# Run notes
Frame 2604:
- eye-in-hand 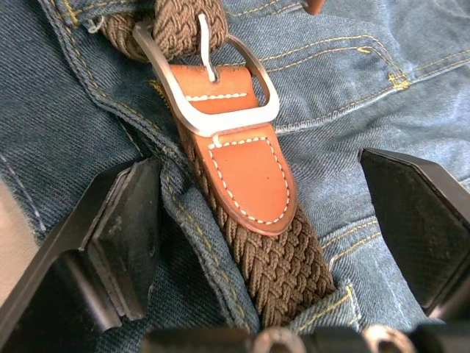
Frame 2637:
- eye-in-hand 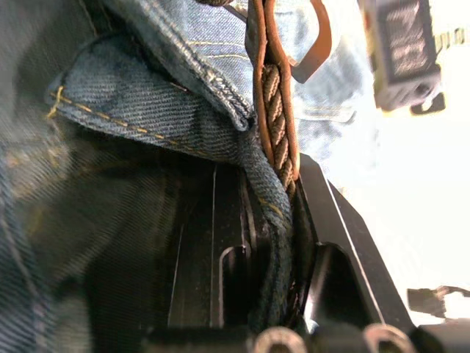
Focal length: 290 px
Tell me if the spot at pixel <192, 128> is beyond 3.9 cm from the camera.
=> yes
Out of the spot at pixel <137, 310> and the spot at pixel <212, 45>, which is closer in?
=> the spot at pixel <137, 310>
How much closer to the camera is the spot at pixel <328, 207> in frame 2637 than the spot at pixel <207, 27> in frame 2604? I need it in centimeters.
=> 3 cm
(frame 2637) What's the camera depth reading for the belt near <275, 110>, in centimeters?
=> around 6 cm
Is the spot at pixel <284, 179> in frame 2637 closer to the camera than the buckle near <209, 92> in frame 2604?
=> yes
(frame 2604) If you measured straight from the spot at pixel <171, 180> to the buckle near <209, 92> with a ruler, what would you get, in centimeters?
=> around 3 cm
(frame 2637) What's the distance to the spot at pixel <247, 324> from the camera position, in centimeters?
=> around 6 cm
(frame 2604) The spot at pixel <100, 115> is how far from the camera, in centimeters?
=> around 10 cm
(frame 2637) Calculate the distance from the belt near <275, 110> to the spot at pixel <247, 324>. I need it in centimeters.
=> around 5 cm
